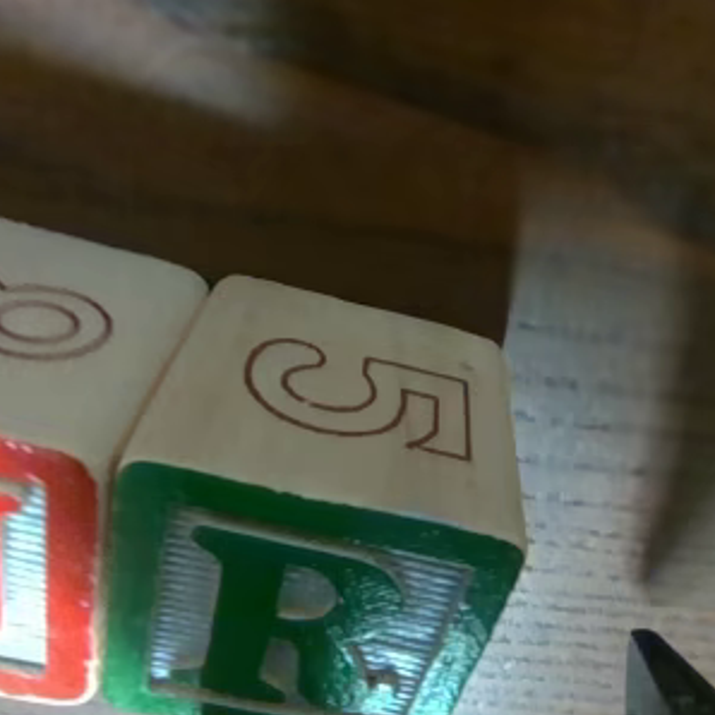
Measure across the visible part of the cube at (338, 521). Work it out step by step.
Physical span ~ 2.9 cm
Edge pixels: (119, 481), (522, 555)
Span in pixels = sqrt((522 - 119)**2 + (555 - 481)**2) = 410 px
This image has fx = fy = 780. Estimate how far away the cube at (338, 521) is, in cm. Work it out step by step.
Depth = focal length * physical span / span in pixels = 780 * 2.9 / 410 = 5.5 cm
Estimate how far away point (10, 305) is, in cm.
6.2
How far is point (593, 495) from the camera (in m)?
0.093
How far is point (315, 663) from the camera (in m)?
0.063
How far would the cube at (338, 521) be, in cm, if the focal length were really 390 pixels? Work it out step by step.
Depth = focal length * physical span / span in pixels = 390 * 2.9 / 410 = 2.8 cm
